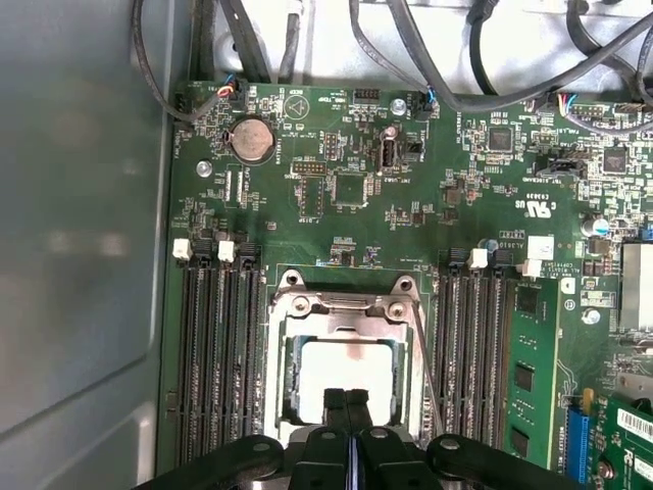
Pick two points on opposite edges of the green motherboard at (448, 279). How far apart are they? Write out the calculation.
Physical size ≈ 22.4 cm
Opposite edges: (166, 278), (619, 281)
Size in pixels = √((619 − 166)² + (281 − 278)²) = 453 px
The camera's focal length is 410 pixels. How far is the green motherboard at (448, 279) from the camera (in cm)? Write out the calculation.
Depth = focal length × physical size / size in pixels = 410 × 22.4 / 453 = 20.3 cm
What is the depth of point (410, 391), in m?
0.197
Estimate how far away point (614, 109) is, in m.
0.201
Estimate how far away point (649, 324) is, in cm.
18.7
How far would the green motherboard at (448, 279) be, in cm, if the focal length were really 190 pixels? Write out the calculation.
Depth = focal length × physical size / size in pixels = 190 × 22.4 / 453 = 9.4 cm
